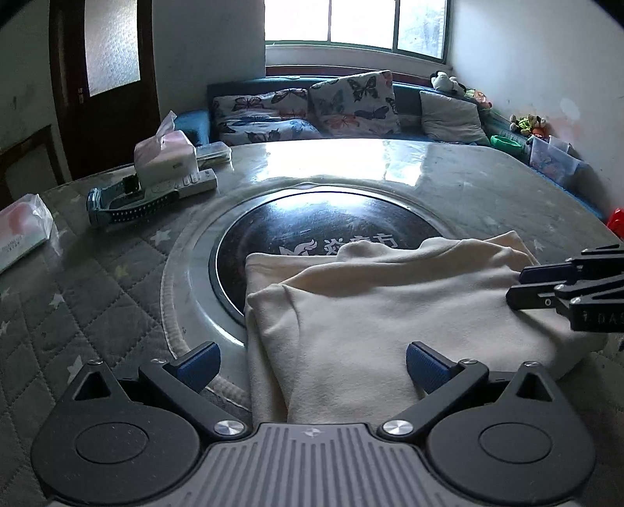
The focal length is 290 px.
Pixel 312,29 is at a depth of 199.7 centimeters.
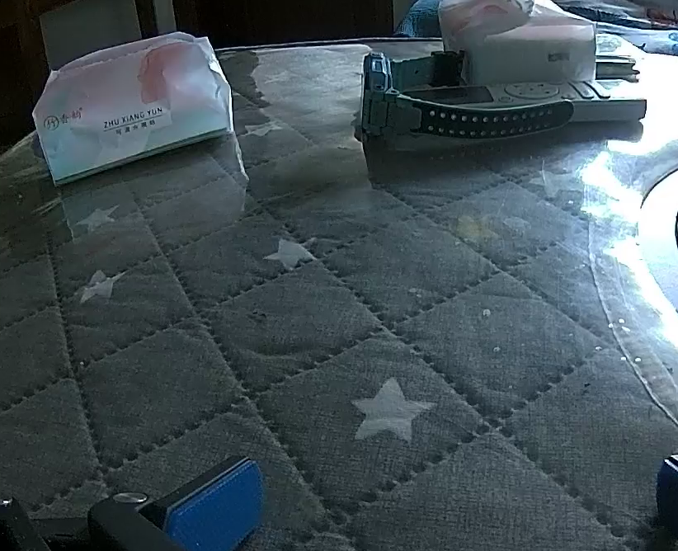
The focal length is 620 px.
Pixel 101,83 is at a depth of 34.3 centimeters.
